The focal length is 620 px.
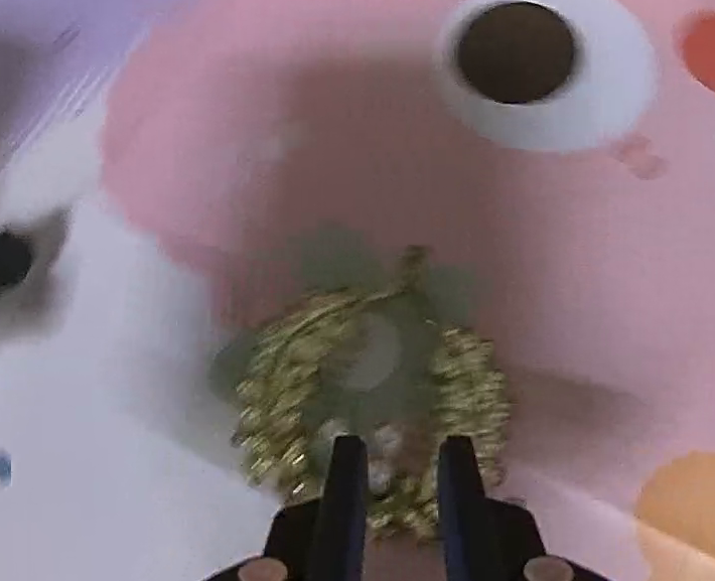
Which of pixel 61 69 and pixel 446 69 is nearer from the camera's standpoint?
pixel 446 69

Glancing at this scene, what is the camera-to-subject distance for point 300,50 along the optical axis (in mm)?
196

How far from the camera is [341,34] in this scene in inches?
7.63

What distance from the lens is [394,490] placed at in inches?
5.91

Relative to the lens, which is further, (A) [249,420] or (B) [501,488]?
(A) [249,420]

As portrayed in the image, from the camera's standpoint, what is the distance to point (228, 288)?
0.589 feet

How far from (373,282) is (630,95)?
0.10 metres

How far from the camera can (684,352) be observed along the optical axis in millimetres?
144

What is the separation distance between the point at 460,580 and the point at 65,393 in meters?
0.15

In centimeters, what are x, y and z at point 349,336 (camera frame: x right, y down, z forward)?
(-0.2, 1.2, 16.6)

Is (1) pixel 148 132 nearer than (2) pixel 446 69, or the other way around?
(2) pixel 446 69

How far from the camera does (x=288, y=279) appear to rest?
17.6 centimetres

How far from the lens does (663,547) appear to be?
0.13 metres

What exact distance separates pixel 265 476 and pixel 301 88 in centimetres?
12.0

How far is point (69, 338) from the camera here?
18.9cm

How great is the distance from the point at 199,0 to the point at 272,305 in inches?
5.05

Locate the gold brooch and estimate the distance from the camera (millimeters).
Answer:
(368, 395), 159 millimeters

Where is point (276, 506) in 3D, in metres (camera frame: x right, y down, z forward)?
(-0.023, 0.059, 0.160)
